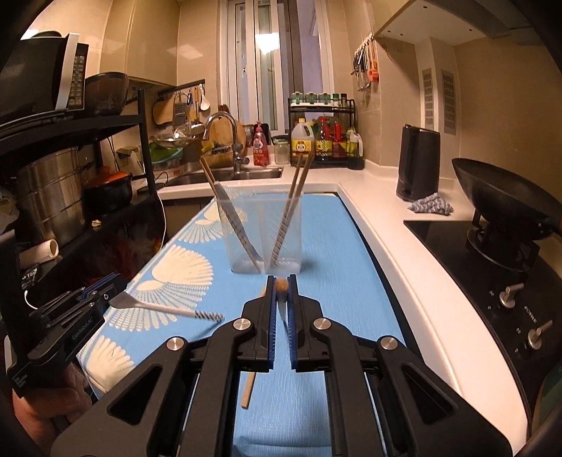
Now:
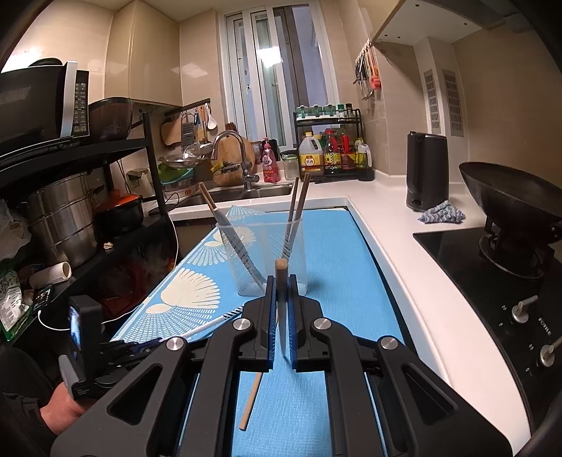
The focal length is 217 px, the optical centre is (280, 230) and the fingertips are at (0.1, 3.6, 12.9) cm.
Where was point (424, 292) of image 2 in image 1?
[416, 273]
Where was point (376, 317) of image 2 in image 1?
[368, 295]
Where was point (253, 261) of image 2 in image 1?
[249, 238]
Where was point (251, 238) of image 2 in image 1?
[243, 217]
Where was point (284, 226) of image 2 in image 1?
[283, 205]
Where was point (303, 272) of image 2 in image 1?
[298, 251]
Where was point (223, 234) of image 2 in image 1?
[221, 209]
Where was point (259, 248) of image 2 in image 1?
[256, 224]
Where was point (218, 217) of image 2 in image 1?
[217, 191]
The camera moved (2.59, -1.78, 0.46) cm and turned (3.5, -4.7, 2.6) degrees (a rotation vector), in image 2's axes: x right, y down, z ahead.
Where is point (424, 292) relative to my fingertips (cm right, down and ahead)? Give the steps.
In image 1: (416, 273)
Lens distortion: too large to triangulate
Depth ≈ 26.6 cm
Right of the camera ≈ 21.9 cm
Down from the camera ≈ 9.5 cm
From the fingertips = (right, down, depth) − fingertips = (21.9, 9.5, 26.6) − (0.1, 3.6, 12.9) = (21.8, 5.9, 13.7) cm
Would closing now pinch that exact spot? no
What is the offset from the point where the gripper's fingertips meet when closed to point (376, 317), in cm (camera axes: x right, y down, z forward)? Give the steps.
In image 1: (368, 295)
Lens distortion: too large to triangulate
Depth ≈ 31.2 cm
Right of the camera ≈ 15.8 cm
Down from the camera ≈ 14.4 cm
From the fingertips = (right, down, depth) − fingertips = (15.8, 14.4, 31.2) − (0.1, 3.6, 12.9) = (15.7, 10.8, 18.3) cm
Would closing now pinch that exact spot? no
